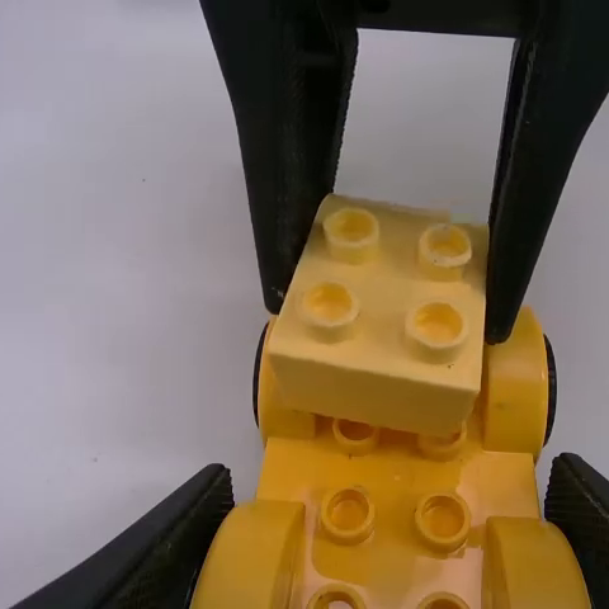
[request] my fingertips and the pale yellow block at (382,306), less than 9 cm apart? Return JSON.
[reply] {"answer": true}
